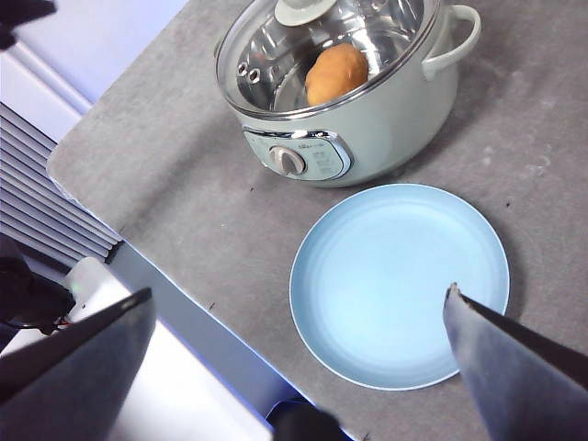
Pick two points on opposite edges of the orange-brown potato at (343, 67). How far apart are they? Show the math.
True size ≈ 7.0 cm
Edges: (305, 84), (365, 58)
Apparent size = √((365 − 305)² + (84 − 58)²) = 65 px
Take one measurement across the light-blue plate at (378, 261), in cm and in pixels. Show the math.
True size ≈ 19.9 cm
Edges: (330, 368), (462, 200)
Apparent size = √((462 − 330)² + (368 − 200)²) = 214 px
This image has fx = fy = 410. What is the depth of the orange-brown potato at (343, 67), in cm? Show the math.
Depth = focal length × true size ÷ apparent size = 410 × 7.0 ÷ 65 = 44.2 cm
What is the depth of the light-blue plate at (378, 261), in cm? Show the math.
Depth = focal length × true size ÷ apparent size = 410 × 19.9 ÷ 214 = 38.1 cm
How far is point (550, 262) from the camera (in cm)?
35.8
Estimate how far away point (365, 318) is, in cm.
39.4
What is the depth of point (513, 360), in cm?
9.8
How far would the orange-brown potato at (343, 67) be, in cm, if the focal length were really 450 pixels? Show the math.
Depth = focal length × true size ÷ apparent size = 450 × 7.0 ÷ 65 = 48.5 cm
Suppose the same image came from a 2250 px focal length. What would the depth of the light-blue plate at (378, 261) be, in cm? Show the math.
Depth = focal length × true size ÷ apparent size = 2250 × 19.9 ÷ 214 = 209.2 cm
